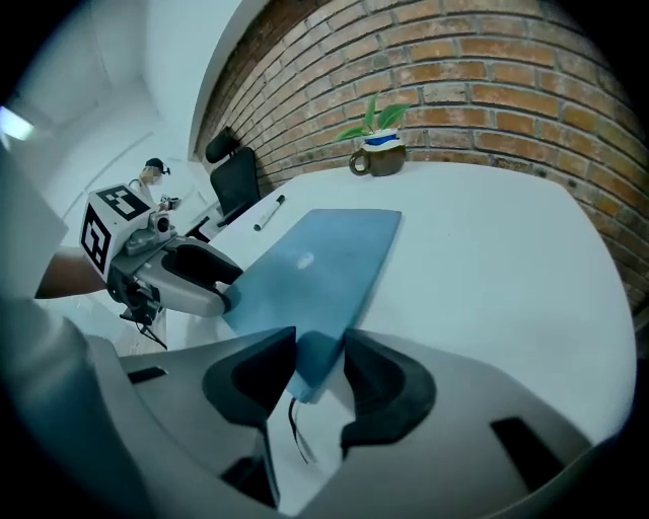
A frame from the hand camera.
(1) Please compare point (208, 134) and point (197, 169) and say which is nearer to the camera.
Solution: point (208, 134)
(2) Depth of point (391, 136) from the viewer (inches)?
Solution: 9.2 inches
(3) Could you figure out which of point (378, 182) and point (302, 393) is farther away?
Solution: point (378, 182)
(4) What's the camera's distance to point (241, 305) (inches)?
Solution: 5.6 inches
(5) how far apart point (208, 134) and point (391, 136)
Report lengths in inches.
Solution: 65.7 inches
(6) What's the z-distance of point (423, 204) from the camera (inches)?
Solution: 7.3 inches
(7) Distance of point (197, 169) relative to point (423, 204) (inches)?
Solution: 104.3 inches
